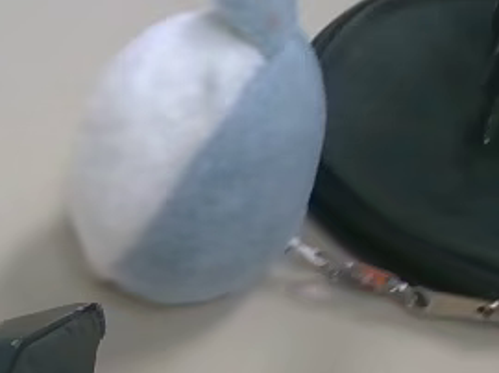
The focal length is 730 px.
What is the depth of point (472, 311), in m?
0.198
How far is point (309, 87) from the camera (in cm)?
17.9
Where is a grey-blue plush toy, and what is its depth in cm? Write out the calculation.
Location: (204, 124)
Endpoints: (94, 99), (320, 144)
Size in pixels = √((320 − 94)² + (144 − 99)²) = 230 px
Physical size ≈ 5.6 cm
Distance from the camera = focal length × physical size ÷ size in pixels = 730 × 5.6 ÷ 230 = 17.8 cm
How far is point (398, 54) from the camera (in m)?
0.260
